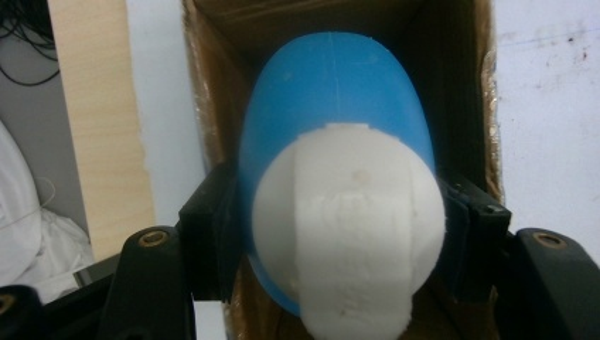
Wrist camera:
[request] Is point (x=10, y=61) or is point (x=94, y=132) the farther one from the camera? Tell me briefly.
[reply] Given point (x=10, y=61) and point (x=94, y=132), the farther one from the lens is point (x=10, y=61).
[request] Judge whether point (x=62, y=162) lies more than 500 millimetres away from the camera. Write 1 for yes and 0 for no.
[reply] 1
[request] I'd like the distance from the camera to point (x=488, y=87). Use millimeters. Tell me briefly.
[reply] Along the camera's viewing axis, point (x=488, y=87) is 98 millimetres out.
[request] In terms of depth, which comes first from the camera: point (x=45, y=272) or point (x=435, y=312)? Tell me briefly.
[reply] Point (x=45, y=272) and point (x=435, y=312) differ in depth, and the closer of them is point (x=435, y=312).
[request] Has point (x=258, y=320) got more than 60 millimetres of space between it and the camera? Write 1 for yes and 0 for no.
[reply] 1
